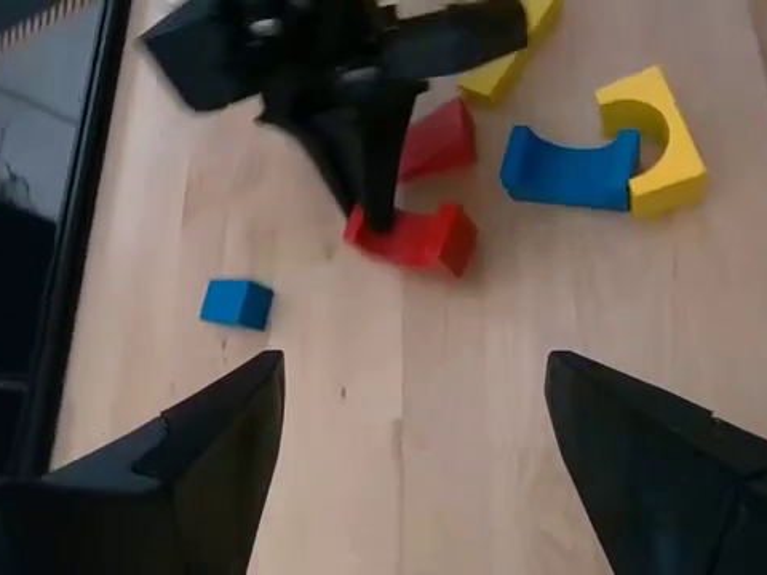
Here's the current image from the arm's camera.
- Reading this image like a line of Arabic text, which would you reach first, the small blue cube at (235, 302) or the yellow arch? Answer in JSON.
- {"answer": "the yellow arch"}
- If the image were cropped to keep only x < width / 2, would the yellow arch be cut out? Answer in JSON.
- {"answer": "yes"}
- If the arm reached for the image centre instead of the small blue cube at (235, 302), which way would it need to shift to reach the small blue cube at (235, 302), left or right? Answer in JSON.
- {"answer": "left"}
- Scanning this photo from top to bottom, which do you reach first, the small blue cube at (235, 302) or the yellow arch? Answer in JSON.
- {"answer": "the yellow arch"}
